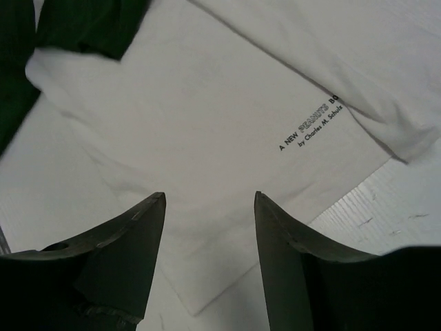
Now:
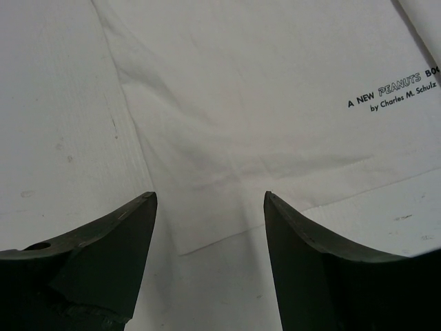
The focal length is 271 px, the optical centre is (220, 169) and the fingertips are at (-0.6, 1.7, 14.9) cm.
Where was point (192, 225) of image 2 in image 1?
[194, 288]
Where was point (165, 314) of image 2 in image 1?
out of view
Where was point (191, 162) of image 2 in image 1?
[178, 237]
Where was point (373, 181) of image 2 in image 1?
[324, 202]
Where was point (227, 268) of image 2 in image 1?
[232, 317]
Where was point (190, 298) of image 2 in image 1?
out of view
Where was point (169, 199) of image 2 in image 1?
[171, 272]
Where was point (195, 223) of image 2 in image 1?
[196, 286]
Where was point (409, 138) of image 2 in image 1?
[339, 156]
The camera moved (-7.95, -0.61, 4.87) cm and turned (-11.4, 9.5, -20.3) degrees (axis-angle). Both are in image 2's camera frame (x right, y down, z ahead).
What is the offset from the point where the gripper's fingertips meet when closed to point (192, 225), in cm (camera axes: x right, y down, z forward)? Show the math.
Same point in image 1: (194, 288)
Lens distortion: small
Corrected for the turn = (194, 288) rotated by (11.4, -9.5, 20.3) degrees = (121, 209)
Parallax in x = 121 − 192 = -71 px
Pixels from centre = 121 − 220 = -99 px
Depth = (focal length × move right − pixels from centre × move ahead) / parallax = (271 × (-7.95) − (-99) × 4.87) / (-71) = (-2154.45 − (-482.13)) / (-71) = -1672.32 / (-71) = 23.6 cm
Right of the camera = (x − centre x) × depth / focal length = (192 − 220) × 23.6 / 271 = -2.4 cm
Down from the camera = (y − centre y) × depth / focal length = (225 − 169) × 23.6 / 271 = 4.9 cm
From the fingertips = (right, down, depth) − fingertips = (-2.4, 4.9, 23.6) − (-0.6, 1.7, 14.9) = (-1.8, 3.2, 8.7) cm
Between the fingers? no
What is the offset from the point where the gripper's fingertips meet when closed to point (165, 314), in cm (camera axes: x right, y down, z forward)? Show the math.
Same point in image 1: out of view, so can't triangulate
Depth by eye ≈ 23.6 cm
Right of the camera = (x − centre x) × depth / focal length = (165 − 220) × 23.6 / 271 = -4.8 cm
Down from the camera = (y − centre y) × depth / focal length = (314 − 169) × 23.6 / 271 = 12.6 cm
From the fingertips = (right, down, depth) − fingertips = (-4.8, 12.6, 23.6) − (-0.6, 1.7, 14.9) = (-4.2, 10.9, 8.7) cm
Between the fingers? no
